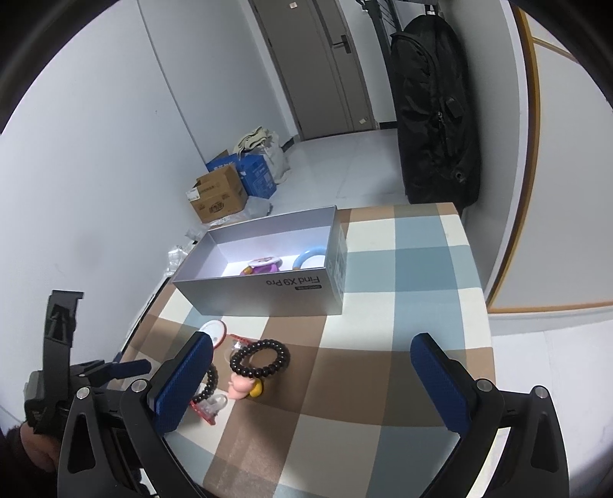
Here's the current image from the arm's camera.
- Locate a purple trinket with one point.
- [264, 264]
